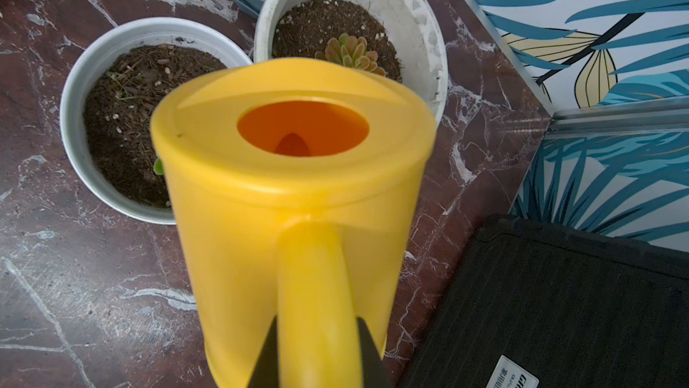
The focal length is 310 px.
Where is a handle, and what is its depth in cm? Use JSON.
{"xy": [319, 352], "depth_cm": 5.6}
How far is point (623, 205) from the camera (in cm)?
45.1
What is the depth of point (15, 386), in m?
0.269
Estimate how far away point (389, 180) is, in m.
0.080
